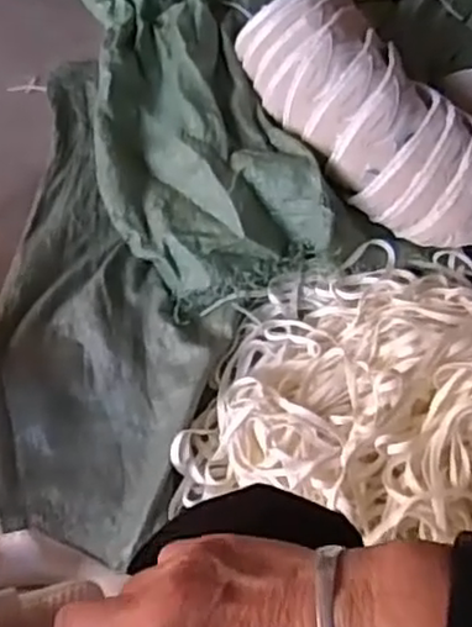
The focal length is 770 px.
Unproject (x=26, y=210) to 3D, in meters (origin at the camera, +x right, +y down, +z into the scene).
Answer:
(-0.265, -0.133, 0.995)

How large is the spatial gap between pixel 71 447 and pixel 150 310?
17.6 centimetres

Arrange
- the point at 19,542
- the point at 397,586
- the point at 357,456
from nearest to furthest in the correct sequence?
the point at 397,586
the point at 19,542
the point at 357,456

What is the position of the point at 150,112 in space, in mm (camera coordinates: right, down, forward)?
(-115, -269, 1021)

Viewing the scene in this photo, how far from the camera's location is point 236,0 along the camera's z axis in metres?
1.115

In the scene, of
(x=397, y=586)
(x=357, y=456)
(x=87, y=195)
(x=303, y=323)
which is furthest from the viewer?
(x=87, y=195)

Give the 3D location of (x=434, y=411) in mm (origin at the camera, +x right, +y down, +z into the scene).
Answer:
(189, 92, 735)

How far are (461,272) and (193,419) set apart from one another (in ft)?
1.162

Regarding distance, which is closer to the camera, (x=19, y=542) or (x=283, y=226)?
(x=19, y=542)

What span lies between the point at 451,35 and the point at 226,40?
1.081ft

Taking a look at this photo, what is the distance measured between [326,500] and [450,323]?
21.6cm

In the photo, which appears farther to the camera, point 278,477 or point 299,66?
point 299,66

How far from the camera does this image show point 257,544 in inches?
12.80

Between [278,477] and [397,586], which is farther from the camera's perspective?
[278,477]

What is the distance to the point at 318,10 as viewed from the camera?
91.4cm

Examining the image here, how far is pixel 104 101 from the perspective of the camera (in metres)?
0.991

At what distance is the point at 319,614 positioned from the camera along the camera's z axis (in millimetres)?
284

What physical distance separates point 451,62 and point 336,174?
30.2 cm

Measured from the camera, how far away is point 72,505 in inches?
32.09

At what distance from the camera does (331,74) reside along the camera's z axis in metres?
0.878

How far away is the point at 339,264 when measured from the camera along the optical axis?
909mm

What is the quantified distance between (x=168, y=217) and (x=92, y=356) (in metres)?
0.179

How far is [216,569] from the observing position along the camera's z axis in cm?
30.8
